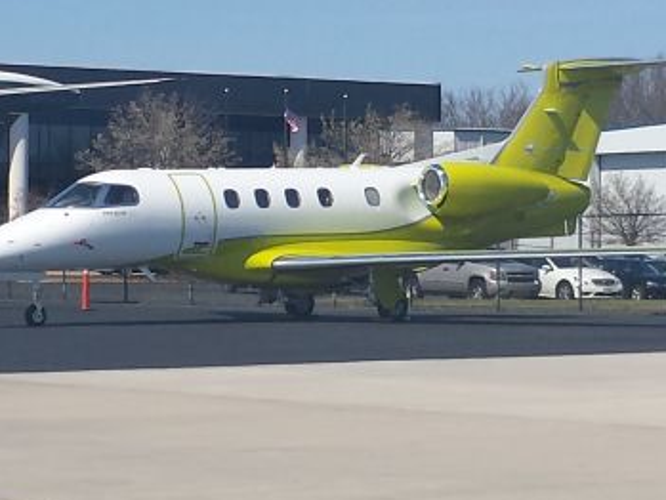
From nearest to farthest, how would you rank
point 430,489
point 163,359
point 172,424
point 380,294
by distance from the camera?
point 430,489
point 172,424
point 163,359
point 380,294

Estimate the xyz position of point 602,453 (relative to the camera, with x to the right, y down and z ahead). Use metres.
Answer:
(1.98, 1.49, 14.90)

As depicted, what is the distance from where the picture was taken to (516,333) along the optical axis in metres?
32.4

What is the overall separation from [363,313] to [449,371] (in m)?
17.9

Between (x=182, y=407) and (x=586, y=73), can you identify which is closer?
(x=182, y=407)

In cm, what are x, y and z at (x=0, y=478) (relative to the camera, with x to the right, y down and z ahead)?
(-220, 151, 1336)

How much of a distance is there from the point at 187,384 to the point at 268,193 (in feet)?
50.5

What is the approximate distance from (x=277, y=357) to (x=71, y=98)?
2080 cm

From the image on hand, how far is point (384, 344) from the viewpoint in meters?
28.8

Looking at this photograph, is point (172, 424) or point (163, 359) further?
point (163, 359)

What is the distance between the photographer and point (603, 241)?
238 ft

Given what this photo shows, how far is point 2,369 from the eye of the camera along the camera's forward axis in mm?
23614

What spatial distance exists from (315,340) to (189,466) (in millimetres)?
15812

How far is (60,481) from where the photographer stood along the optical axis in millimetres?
13206

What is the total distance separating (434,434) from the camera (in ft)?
53.2

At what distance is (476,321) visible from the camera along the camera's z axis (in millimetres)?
36600

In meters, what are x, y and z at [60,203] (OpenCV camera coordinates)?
(-4.67, -0.80, 34.52)

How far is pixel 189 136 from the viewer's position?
77240 millimetres

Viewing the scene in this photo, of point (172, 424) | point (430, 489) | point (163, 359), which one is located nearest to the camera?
point (430, 489)

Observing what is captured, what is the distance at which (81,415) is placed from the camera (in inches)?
700

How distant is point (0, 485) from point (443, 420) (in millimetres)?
5343

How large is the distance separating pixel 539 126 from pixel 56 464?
82.4ft

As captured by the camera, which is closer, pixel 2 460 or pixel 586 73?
pixel 2 460
